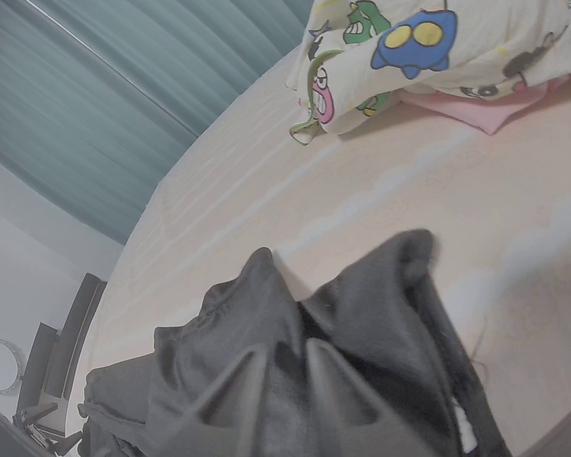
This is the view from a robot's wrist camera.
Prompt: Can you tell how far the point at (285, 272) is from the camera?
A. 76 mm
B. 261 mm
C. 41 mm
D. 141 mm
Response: D

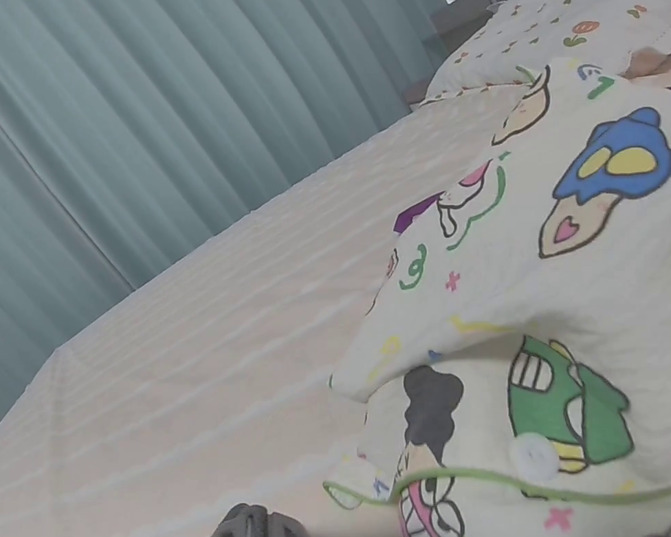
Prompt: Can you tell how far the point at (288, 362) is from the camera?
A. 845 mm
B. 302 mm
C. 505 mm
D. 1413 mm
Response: B

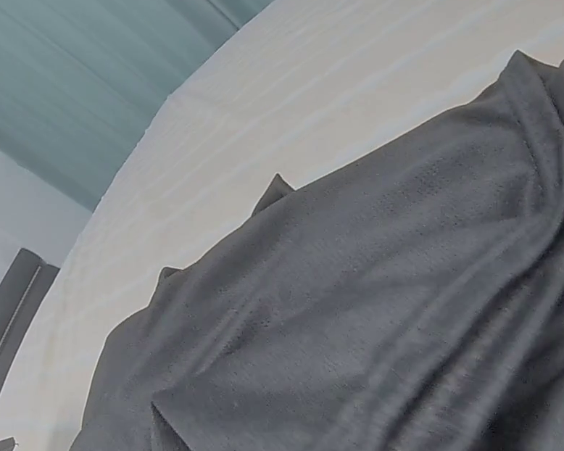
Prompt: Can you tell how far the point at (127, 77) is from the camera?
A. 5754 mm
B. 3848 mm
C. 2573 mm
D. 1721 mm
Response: D

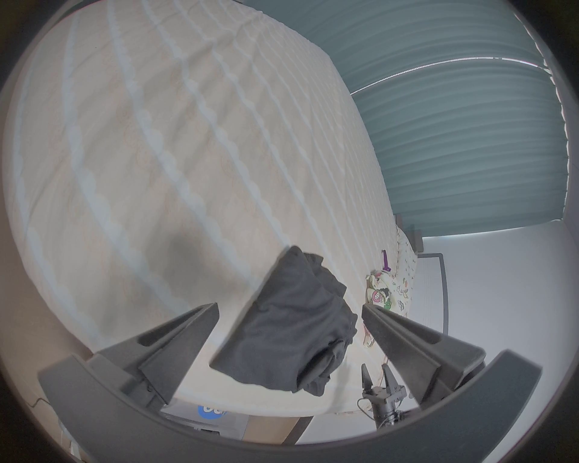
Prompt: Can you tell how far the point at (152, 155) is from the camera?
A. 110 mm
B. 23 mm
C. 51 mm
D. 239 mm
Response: A

